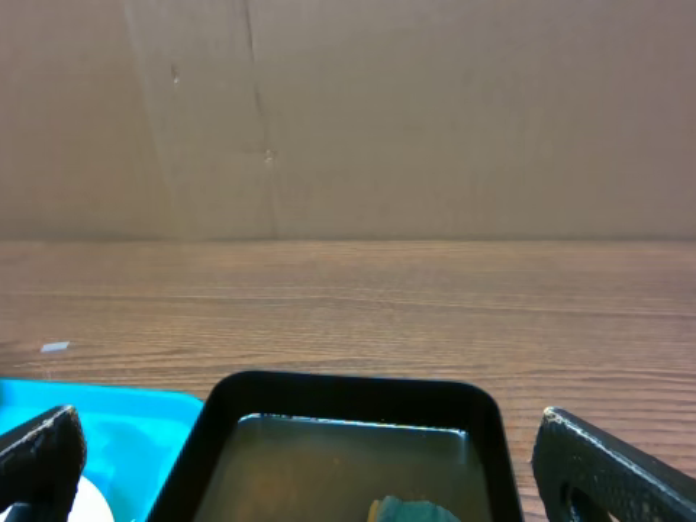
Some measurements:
Say someone nudges the tray @ x=138, y=421 straight toward the middle of the picture. Would it slide right or left?
right
If only the right half of the picture were blacked out, would the tray @ x=138, y=421 be mostly blacked out too?
no
With pixel x growing to the right, is the small white scrap @ x=54, y=347's x-coordinate smaller or larger than the gripper's in the camera image?
smaller
